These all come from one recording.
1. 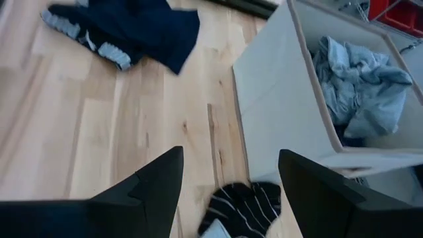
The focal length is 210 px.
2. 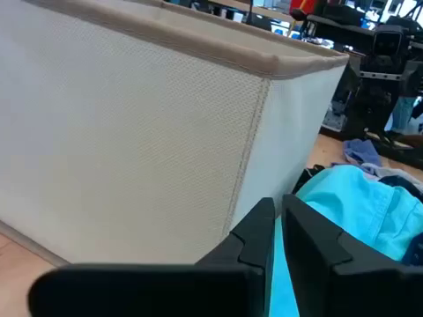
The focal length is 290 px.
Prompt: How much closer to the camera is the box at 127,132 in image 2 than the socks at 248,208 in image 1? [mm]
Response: 208

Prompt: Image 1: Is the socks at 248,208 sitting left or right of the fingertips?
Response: right

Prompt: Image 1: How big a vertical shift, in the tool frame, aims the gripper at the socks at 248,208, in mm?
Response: down by 216

